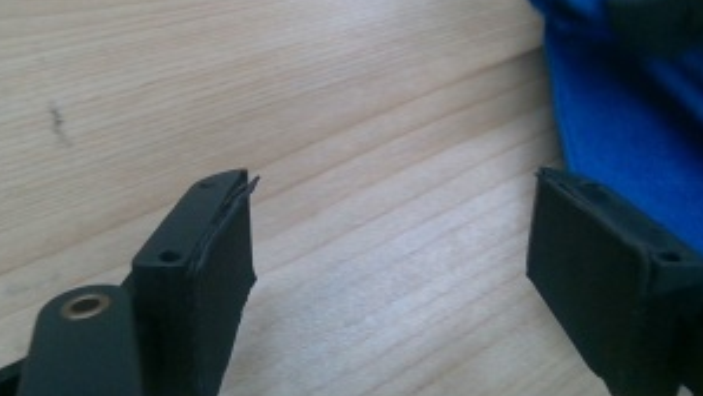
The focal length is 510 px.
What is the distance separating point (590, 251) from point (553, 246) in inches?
0.44

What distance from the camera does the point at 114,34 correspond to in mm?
170

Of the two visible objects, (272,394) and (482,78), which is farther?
(482,78)

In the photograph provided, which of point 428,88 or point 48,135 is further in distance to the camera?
point 428,88

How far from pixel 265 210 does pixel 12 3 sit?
12.2 centimetres

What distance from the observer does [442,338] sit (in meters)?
0.131

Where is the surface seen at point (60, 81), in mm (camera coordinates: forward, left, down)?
(158, 93, -37)

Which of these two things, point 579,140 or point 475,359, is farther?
point 579,140

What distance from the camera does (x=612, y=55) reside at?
0.178 meters

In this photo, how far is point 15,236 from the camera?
13.2 cm

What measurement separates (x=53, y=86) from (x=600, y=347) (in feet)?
0.536

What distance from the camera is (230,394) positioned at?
0.392 feet

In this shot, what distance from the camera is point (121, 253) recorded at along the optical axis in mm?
133

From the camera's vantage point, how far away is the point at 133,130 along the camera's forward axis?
15.2 cm

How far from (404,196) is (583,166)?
0.184 ft

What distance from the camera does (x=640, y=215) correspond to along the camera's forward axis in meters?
0.078

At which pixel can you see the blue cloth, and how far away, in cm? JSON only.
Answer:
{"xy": [664, 152], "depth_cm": 16.5}

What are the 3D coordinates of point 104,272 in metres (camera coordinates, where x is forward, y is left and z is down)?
(0.130, 0.063, 0.019)
